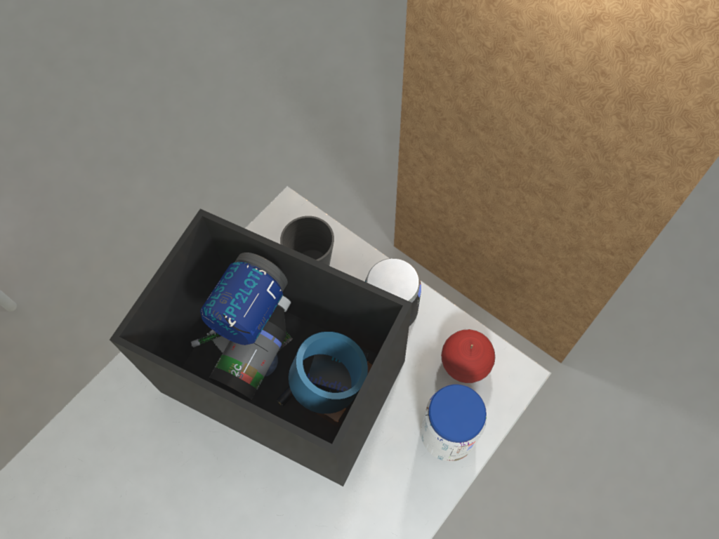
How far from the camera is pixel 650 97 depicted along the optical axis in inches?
38.00

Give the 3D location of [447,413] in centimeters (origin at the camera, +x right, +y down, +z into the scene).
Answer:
(11.0, 18.0, 87.0)

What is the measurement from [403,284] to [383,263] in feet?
0.141

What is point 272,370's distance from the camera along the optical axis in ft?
3.269

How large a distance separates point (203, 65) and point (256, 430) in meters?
1.639

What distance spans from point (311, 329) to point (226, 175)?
110.4 centimetres

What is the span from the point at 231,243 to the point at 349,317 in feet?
0.618

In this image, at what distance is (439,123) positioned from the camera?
1.347 metres

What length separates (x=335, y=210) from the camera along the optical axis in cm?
198.2

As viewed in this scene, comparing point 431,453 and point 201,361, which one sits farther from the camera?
point 201,361

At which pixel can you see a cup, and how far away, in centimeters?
(309, 238), 108.4 centimeters

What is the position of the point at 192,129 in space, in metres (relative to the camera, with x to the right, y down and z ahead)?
(-0.508, -0.427, 2.117)

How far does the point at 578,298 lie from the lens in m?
1.483

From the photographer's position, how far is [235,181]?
2031 mm

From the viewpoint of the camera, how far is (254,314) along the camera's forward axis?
2.751ft

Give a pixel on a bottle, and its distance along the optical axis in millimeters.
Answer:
[251,358], 886 millimeters

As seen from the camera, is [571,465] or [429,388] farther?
[571,465]

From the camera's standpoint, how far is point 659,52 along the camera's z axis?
90.2 cm
